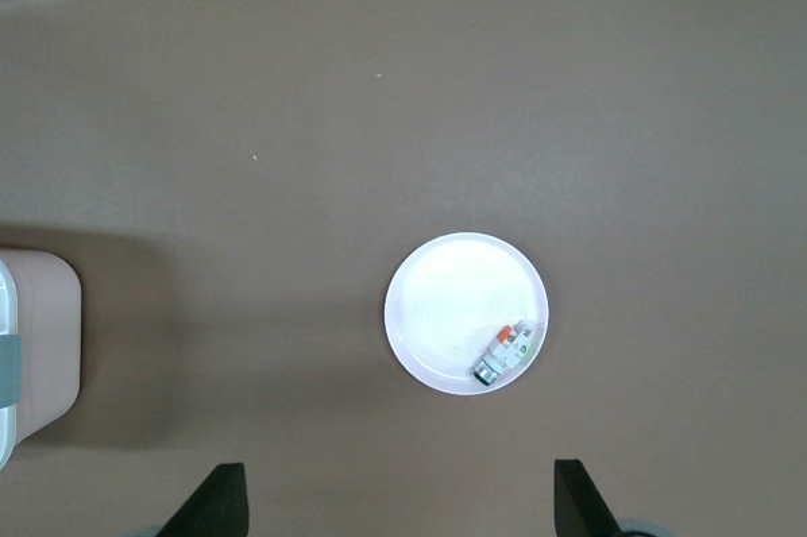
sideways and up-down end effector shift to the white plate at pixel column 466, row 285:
right 5.1 cm, up 0.4 cm
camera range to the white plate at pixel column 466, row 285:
60.0 cm
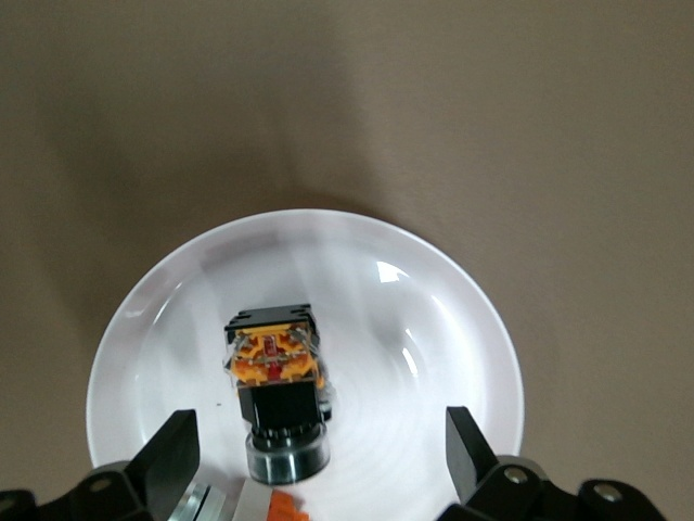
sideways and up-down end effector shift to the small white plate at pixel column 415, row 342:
right 4.1 cm, up 2.0 cm
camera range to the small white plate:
19.0 cm
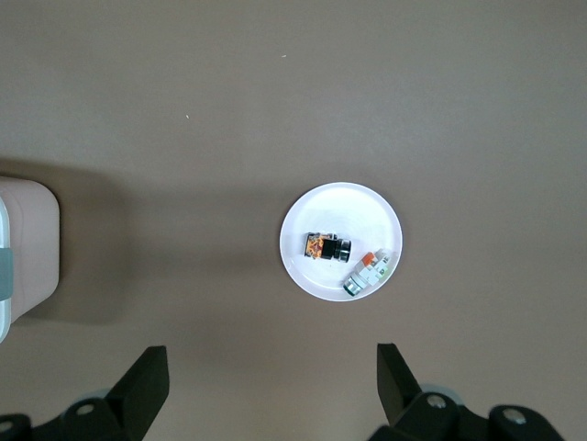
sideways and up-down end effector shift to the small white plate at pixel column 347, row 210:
right 9.3 cm, up 3.2 cm
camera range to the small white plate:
54.2 cm
